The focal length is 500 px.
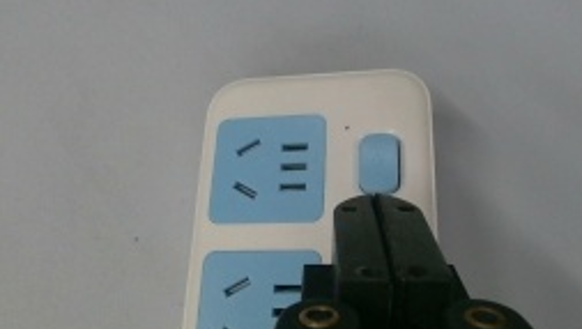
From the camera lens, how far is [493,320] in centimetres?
6.6

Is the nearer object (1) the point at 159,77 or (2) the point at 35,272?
(2) the point at 35,272

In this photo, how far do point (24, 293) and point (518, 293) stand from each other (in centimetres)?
17.1

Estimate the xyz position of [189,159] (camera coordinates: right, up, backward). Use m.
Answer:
(-0.037, 0.001, -0.190)

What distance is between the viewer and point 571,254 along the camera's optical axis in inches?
5.75

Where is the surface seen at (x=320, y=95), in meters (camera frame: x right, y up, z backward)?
(0.009, 0.021, -0.155)

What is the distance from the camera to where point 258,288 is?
0.443ft

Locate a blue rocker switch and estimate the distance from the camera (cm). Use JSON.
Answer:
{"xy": [380, 162], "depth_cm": 14.1}

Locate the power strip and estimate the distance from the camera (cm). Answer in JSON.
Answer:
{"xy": [318, 95], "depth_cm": 15.5}

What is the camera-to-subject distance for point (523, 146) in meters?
0.162

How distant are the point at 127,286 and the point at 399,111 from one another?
0.111m

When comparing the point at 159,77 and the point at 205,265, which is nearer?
the point at 205,265

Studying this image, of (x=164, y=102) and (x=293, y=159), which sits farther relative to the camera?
(x=164, y=102)

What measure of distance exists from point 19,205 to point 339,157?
5.27 inches

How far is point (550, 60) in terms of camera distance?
171 millimetres

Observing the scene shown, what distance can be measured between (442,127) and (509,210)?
1.43 inches

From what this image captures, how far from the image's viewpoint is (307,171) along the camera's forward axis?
145 millimetres

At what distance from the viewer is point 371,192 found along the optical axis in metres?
0.138

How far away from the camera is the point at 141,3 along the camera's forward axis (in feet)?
0.743
